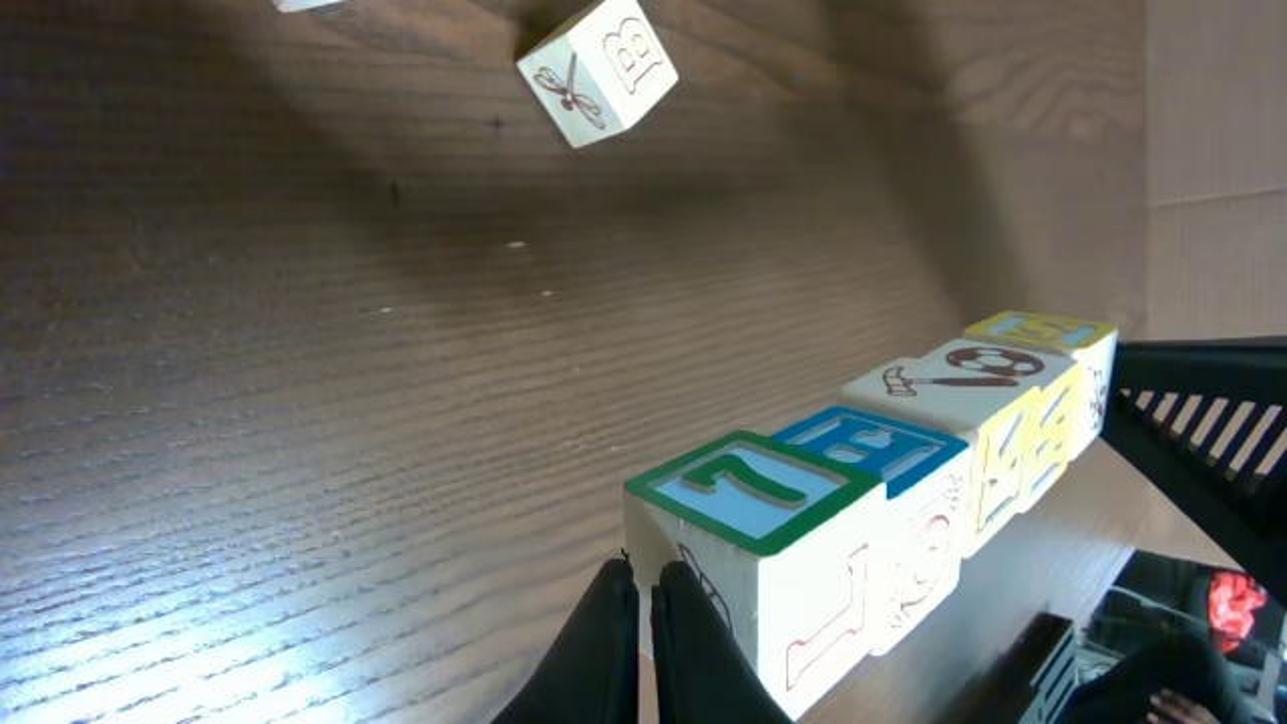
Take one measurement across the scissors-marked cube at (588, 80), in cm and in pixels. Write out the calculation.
True span ≈ 3.8 cm
Opposite edges: (547, 108), (655, 36)
Span in pixels = √((655 - 547)² + (108 - 36)²) = 130 px
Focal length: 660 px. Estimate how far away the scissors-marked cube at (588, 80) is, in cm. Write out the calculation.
Depth = focal length · true span / span in pixels = 660 · 3.8 / 130 = 19.3 cm
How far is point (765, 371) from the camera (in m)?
0.281
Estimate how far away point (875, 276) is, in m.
0.338
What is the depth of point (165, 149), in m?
0.139
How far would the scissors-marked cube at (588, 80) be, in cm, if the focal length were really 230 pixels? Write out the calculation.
Depth = focal length · true span / span in pixels = 230 · 3.8 / 130 = 6.7 cm
